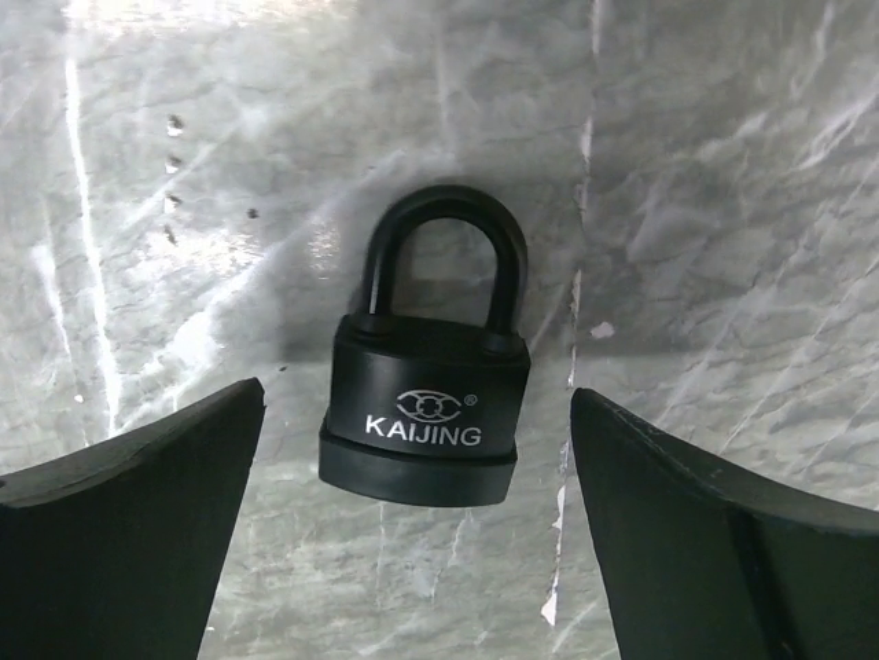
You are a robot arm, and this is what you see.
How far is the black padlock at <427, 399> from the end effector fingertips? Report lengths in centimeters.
The gap is 1.2 cm.
